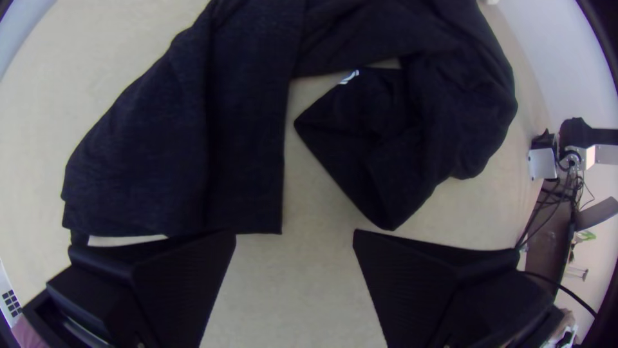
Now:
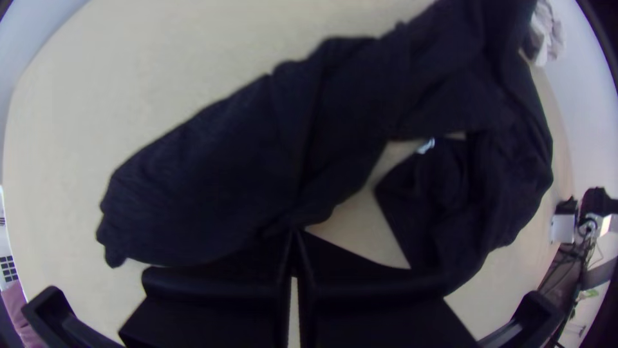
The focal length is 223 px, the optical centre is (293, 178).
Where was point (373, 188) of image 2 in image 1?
[293, 124]
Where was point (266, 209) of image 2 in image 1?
[184, 159]
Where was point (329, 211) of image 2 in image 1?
[248, 152]
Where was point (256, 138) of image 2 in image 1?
[166, 96]
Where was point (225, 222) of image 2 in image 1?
[152, 178]
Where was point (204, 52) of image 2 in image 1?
[131, 40]
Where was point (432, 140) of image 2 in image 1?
[355, 71]
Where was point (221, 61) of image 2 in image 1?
[145, 44]
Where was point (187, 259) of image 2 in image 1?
[128, 222]
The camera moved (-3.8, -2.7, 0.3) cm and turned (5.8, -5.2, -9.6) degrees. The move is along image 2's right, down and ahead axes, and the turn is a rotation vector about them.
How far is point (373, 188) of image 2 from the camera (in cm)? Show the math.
Match in image 1: (293, 124)
Lens distortion: small
Corrected for the turn = (293, 124) rotated by (-5.8, 5.2, 9.6) degrees = (320, 149)
Shift in x = 320 − 373 = -53 px
Pixels from centre = 320 − 293 = 27 px
Depth = (focal length × move right − pixels from centre × move ahead) ÷ shift = (223 × (-3.8) − 27 × 0.3) ÷ (-53) = (-847.4 − 8.1) ÷ (-53) = -855.5 ÷ (-53) = 16.1 cm
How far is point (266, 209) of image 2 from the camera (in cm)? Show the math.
Match in image 1: (184, 159)
Lens distortion: too large to triangulate
Estimated depth ≈ 12.8 cm
